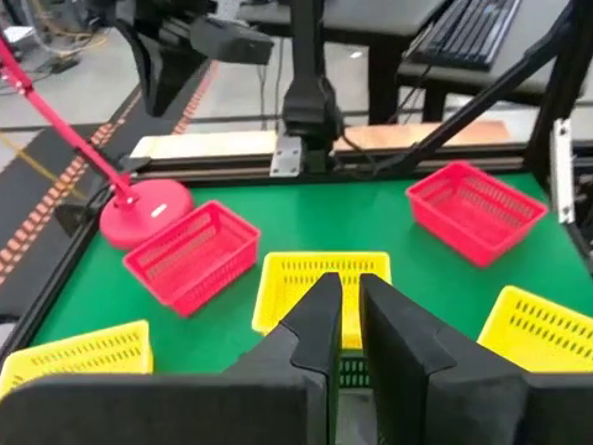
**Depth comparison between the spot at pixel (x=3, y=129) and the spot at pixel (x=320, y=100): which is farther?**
the spot at pixel (x=3, y=129)

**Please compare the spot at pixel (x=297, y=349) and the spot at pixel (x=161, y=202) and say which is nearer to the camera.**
the spot at pixel (x=297, y=349)

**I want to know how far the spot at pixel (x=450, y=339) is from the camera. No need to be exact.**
67 millimeters

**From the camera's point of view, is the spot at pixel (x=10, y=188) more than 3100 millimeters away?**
no

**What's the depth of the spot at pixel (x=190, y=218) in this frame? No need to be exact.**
578 millimeters

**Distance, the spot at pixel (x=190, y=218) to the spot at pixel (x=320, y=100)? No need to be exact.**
254 millimeters

